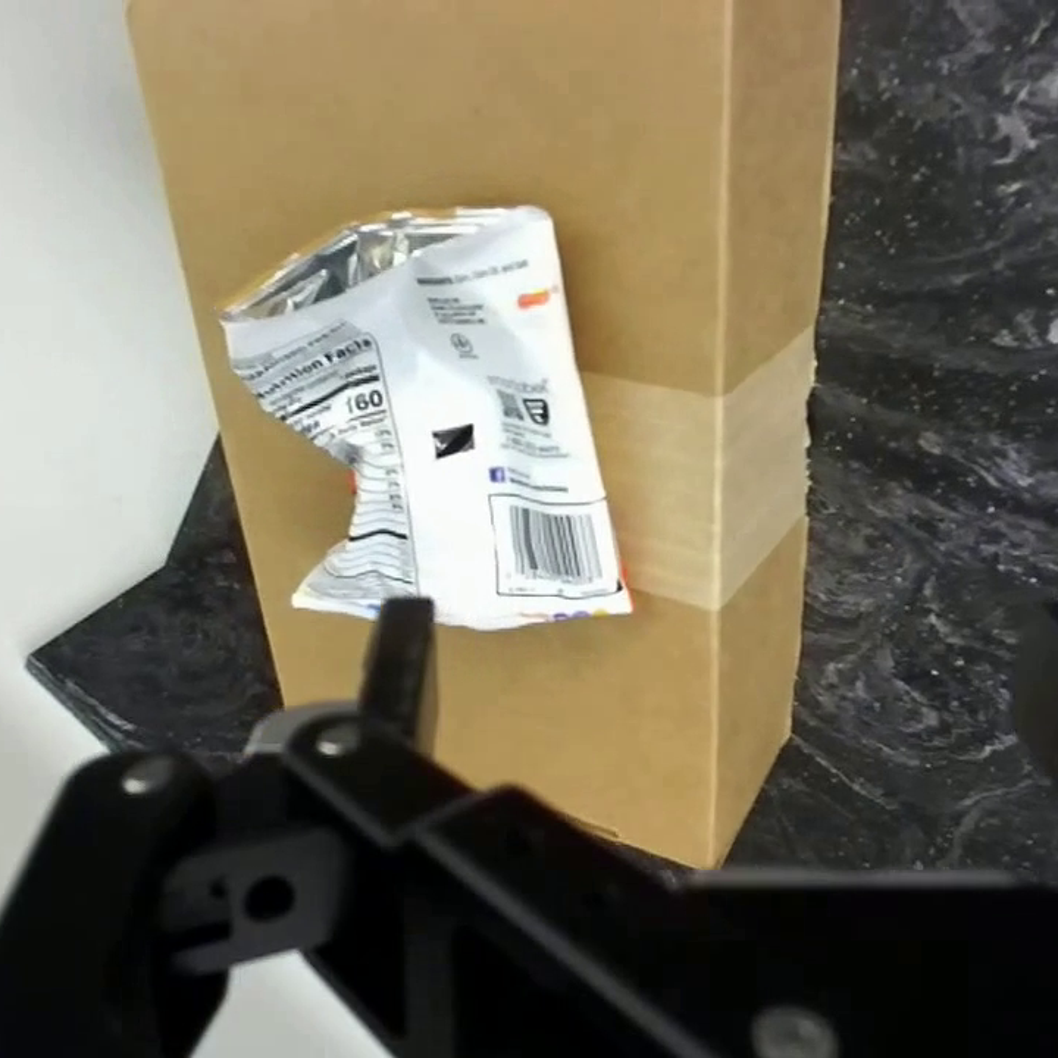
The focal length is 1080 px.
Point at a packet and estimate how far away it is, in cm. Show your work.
Pixel: (498, 441)
Edge pixels: (377, 222), (460, 627)
Apparent size = √((460 − 377)² + (627 − 222)²) = 413 px
Actual size ≈ 13.7 cm
Depth = focal length × actual size / apparent size = 1080 × 13.7 / 413 = 35.8 cm
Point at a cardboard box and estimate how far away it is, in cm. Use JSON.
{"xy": [462, 131], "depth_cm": 31.5}
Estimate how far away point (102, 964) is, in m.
0.08
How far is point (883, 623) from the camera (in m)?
0.42
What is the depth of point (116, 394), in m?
0.70
